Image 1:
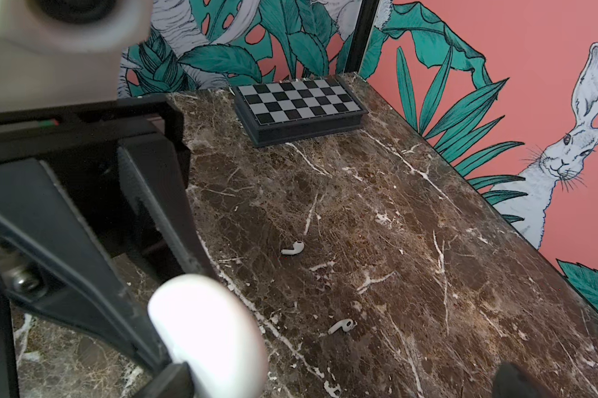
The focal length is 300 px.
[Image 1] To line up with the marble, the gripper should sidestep right.
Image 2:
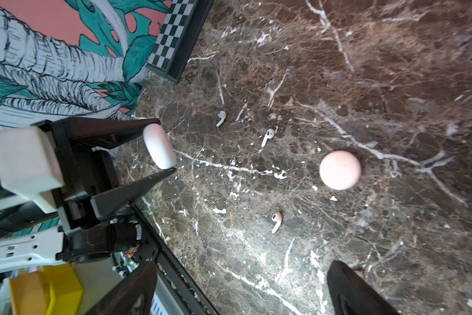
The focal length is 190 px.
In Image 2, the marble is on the right.
